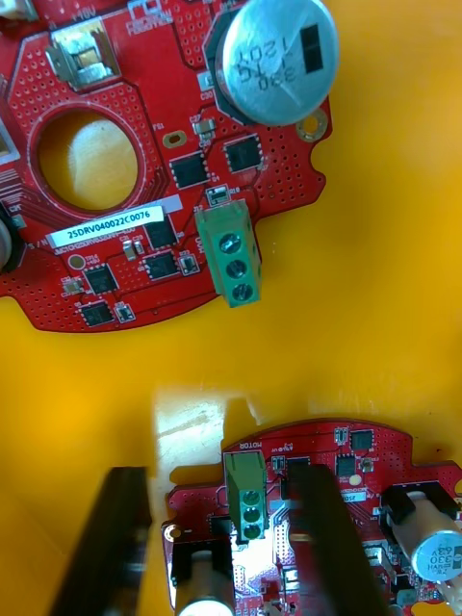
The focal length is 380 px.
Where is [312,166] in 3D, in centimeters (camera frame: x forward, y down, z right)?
(7.4, -2.6, 1.8)

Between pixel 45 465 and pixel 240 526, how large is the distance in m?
0.057

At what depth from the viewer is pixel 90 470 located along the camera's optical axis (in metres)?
0.108

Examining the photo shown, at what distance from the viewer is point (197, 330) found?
9.2 centimetres

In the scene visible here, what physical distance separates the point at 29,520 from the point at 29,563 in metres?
0.011

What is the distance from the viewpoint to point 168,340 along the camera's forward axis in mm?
93

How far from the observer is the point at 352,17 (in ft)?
0.229

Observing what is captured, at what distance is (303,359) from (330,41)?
0.227 feet

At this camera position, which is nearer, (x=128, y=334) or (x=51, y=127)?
(x=51, y=127)

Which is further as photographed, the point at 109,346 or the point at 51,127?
the point at 109,346

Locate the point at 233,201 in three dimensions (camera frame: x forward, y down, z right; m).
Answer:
(0.075, -0.019, 0.002)

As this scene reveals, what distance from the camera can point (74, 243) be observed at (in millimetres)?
77

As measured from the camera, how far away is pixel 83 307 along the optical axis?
84mm

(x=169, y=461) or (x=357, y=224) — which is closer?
(x=357, y=224)

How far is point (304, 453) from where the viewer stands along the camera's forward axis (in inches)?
4.15

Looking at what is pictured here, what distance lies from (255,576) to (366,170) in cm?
12.0

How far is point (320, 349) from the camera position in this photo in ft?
0.316

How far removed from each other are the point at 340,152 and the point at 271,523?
10.2cm

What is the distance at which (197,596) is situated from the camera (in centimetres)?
9.5

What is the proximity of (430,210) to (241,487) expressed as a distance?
7.9cm

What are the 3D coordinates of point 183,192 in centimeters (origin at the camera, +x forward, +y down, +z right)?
(7.4, -2.1, -0.8)
